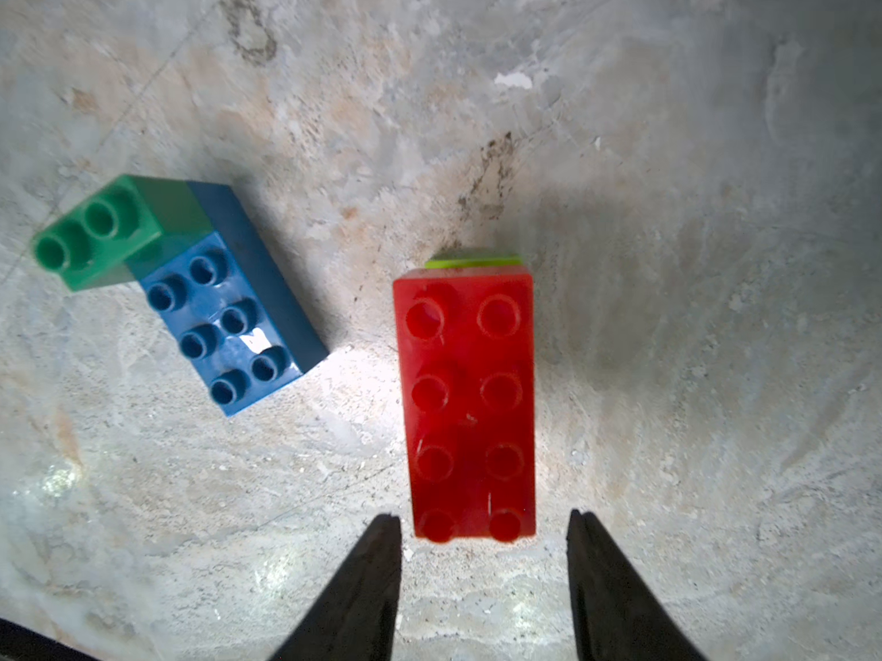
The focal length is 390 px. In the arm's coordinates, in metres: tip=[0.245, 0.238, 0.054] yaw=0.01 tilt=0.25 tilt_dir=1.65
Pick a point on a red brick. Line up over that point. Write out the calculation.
Red brick: pixel (467, 409)
Spot straight below the gripper: (476, 516)
Gap right in the image ~ -0.002 m
Gap up in the image ~ 0.028 m
Image right, in the arm's axes = (cos(yaw), sin(yaw)) = (cos(0.01), sin(0.01)) = (1.000, 0.010)
Image up, in the arm's axes = (-sin(yaw), cos(yaw)) = (-0.010, 1.000)
Move = gap right * image right + gap up * image up = -0.002 * (1.000, 0.010) + 0.028 * (-0.010, 1.000) = (-0.002, 0.028) m
New position = tip + move = (0.245, 0.238) + (-0.002, 0.028) = (0.243, 0.266) m
Distance to move = sqrt((-0.002)**2 + 0.028**2) = 0.028 m
Lined up already (within 0.02 m)? 0.028 >= 0.02, so no
